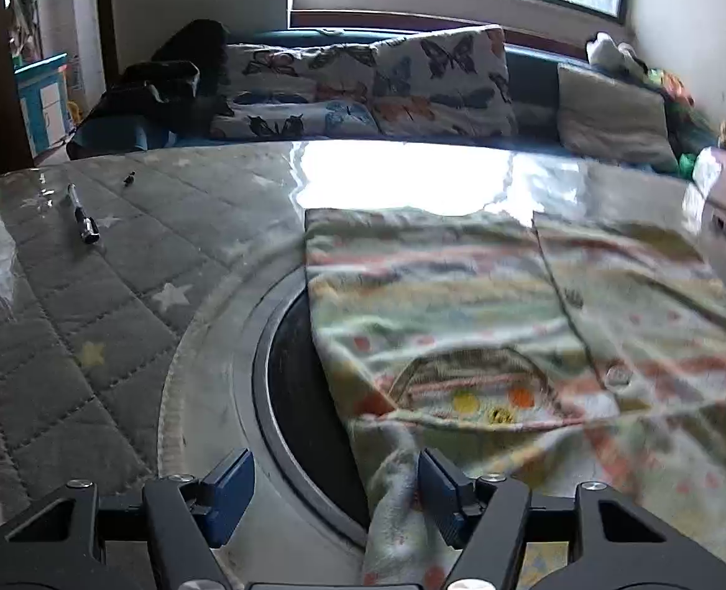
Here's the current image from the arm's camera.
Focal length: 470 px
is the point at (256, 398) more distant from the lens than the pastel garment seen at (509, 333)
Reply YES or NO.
NO
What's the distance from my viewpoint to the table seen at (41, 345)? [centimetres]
The table seen at (41, 345) sits about 21.5 cm away.
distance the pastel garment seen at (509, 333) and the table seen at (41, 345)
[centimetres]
26.3 cm
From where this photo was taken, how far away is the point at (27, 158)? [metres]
Close to 2.018 m.
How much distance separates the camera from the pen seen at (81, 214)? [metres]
0.324 m.
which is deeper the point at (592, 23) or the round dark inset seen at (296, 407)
The point at (592, 23) is further away.
